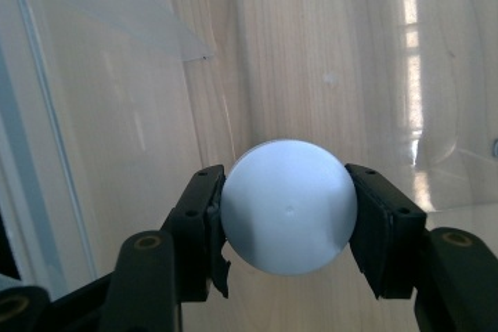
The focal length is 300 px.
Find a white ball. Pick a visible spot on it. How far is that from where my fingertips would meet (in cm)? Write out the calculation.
Where the fingertips would meet: at (283, 183), depth ≈ 11.2 cm
White ball: at (285, 206), depth ≈ 8.6 cm
Ahead = object depth − fingertip depth = 8.6 − 11.2 = -2.6 cm
Right of the fingertips ≈ -0.1 cm
Down from the fingertips ≈ 0.5 cm
Straight-line distance = √(ahead² + right² + down²) = √((-2.6)² + (-0.1)² + 0.5²) = 2.6 cm
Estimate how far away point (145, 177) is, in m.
0.158
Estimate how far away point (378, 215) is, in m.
0.075
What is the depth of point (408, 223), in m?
0.069
